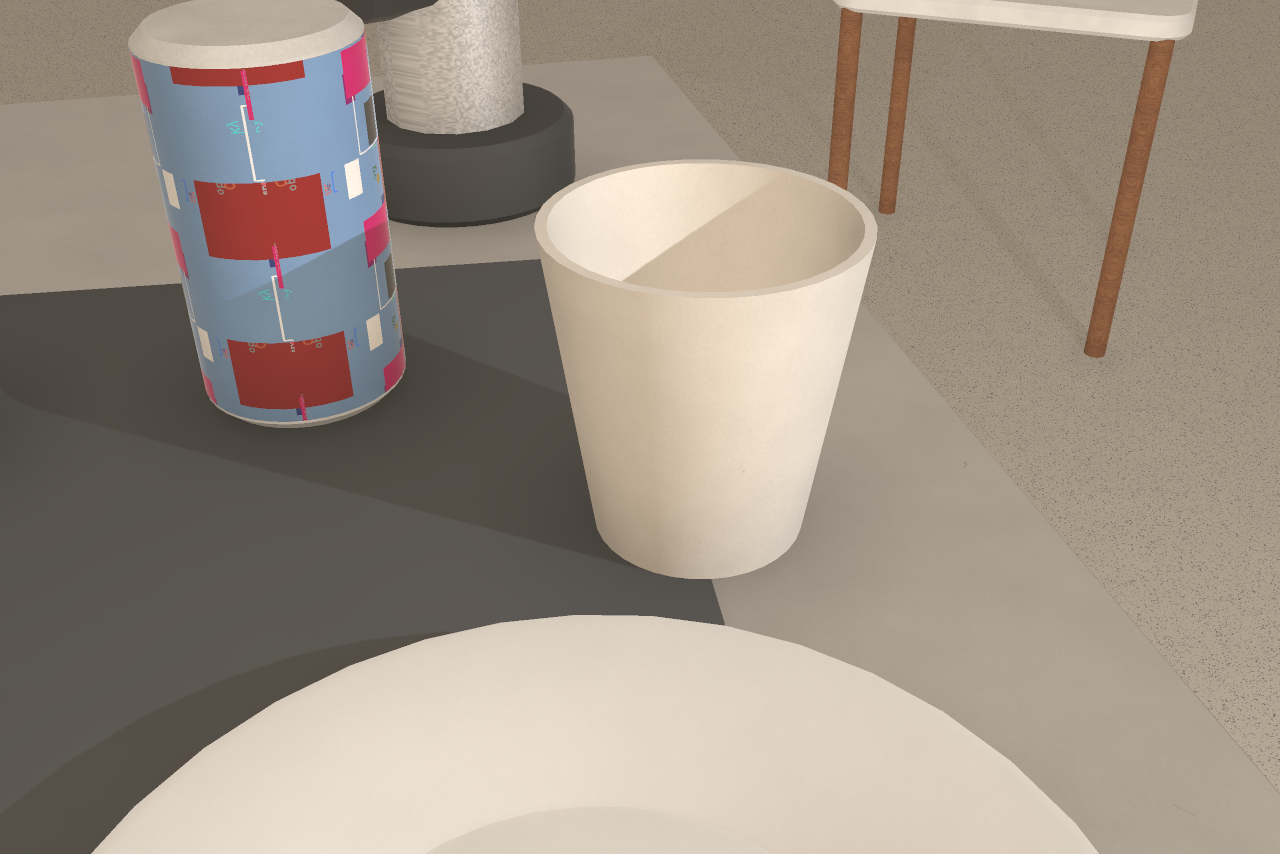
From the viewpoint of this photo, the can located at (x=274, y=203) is 36 centimeters away.
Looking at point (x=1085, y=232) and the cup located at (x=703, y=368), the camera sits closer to the cup located at (x=703, y=368).
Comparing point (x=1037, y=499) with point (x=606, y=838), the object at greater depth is point (x=1037, y=499).
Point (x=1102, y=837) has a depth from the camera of 27 centimeters.
